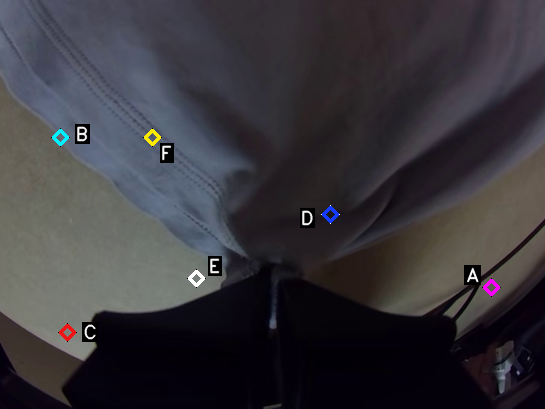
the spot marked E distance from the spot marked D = 74 millimetres.
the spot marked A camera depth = 209 millimetres.
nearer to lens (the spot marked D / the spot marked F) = The spot marked F.
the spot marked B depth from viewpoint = 72 millimetres.
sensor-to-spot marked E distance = 126 millimetres.
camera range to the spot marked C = 167 millimetres.
